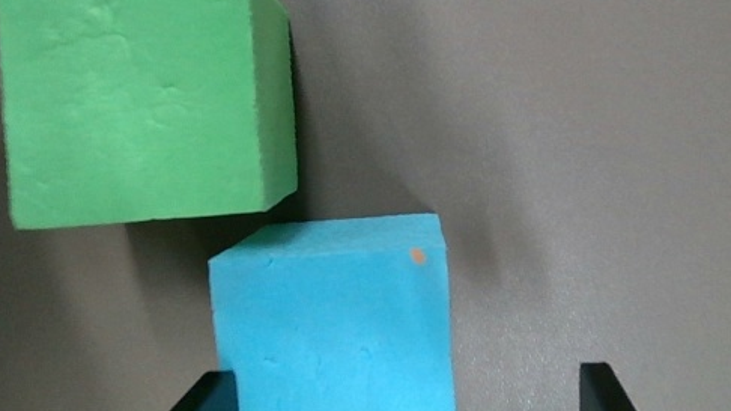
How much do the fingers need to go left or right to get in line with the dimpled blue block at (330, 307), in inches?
Left: 0.7 in
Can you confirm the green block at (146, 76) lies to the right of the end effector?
No
